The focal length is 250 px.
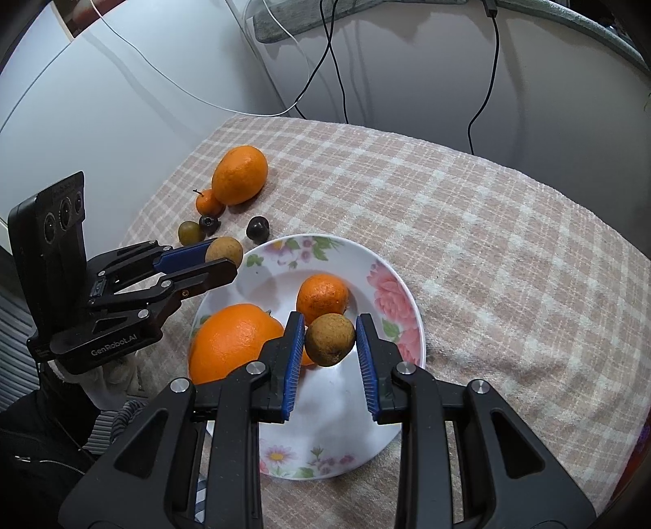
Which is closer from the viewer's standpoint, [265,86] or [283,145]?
[283,145]

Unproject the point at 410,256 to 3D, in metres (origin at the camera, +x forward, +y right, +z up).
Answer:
(0.196, 0.068, 0.000)

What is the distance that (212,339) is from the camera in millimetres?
135

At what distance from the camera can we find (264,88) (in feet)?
1.638

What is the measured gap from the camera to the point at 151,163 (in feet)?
1.246

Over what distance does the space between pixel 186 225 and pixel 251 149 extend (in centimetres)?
12.1

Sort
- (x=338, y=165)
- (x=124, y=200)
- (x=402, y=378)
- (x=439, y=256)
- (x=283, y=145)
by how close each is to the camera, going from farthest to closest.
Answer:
(x=124, y=200) → (x=283, y=145) → (x=338, y=165) → (x=439, y=256) → (x=402, y=378)

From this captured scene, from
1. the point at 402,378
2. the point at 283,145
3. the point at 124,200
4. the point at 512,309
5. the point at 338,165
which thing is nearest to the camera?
the point at 402,378

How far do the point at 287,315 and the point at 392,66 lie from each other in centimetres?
40.2

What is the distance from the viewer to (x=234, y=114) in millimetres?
475

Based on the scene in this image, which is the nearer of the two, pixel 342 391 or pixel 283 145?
pixel 342 391

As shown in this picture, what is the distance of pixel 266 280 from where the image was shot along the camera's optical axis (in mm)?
203

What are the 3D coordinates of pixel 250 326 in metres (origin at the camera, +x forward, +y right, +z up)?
(0.143, -0.047, -0.042)

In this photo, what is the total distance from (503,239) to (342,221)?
14.9 cm

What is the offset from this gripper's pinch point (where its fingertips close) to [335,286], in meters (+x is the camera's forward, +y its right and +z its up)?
(0.032, 0.004, 0.017)

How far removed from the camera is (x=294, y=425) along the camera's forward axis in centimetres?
14.7

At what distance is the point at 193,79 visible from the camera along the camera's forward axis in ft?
1.176

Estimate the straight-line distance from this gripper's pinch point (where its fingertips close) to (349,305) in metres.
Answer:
0.052

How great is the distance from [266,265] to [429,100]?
369 mm

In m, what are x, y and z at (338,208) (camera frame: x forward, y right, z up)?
(0.242, 0.011, 0.047)

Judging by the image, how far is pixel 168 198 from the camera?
372 millimetres

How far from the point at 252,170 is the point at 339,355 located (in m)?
0.218

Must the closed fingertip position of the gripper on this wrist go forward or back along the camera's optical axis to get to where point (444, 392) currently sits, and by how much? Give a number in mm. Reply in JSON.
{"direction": "back", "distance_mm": 62}

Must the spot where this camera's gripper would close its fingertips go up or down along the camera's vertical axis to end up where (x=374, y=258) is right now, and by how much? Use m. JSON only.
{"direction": "up", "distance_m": 0.036}

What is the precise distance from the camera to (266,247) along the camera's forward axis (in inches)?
7.97

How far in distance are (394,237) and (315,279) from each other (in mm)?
84

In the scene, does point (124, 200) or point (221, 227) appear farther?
point (124, 200)
